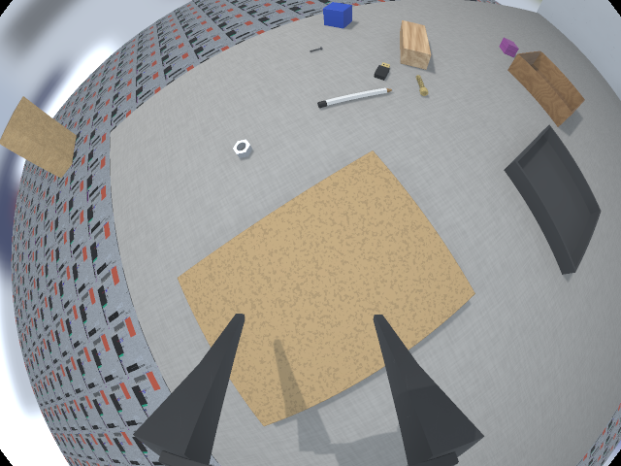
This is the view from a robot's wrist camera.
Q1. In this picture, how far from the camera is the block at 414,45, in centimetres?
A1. 25.1 cm or so.

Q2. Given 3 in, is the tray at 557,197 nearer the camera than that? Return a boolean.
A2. False

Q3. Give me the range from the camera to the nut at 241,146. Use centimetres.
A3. Around 26.6 cm.

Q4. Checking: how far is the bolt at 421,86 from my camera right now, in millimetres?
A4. It's roughly 259 mm from the lens.

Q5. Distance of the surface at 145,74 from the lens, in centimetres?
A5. Close to 159.6 cm.

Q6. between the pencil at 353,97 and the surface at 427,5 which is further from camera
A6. Farther: the surface at 427,5

